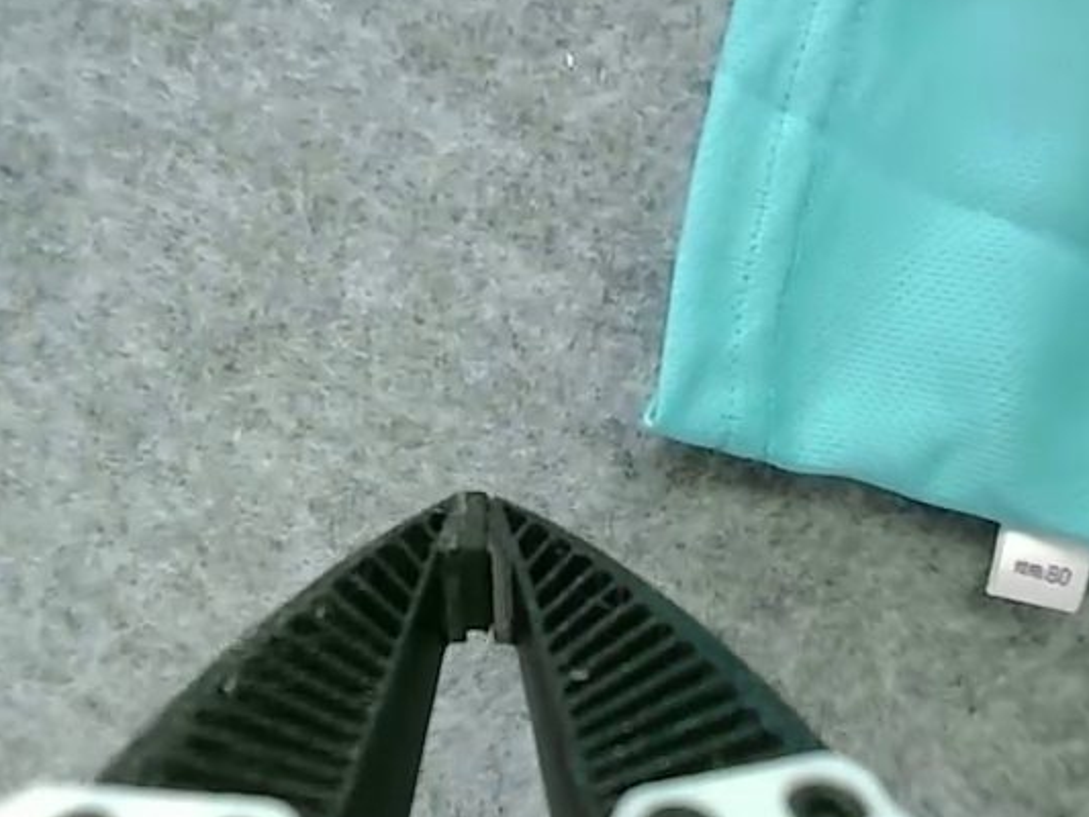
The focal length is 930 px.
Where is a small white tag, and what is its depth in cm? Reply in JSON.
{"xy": [1038, 570], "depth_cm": 14.9}
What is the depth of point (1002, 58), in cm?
14.0
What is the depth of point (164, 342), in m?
0.163
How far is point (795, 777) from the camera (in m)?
0.076
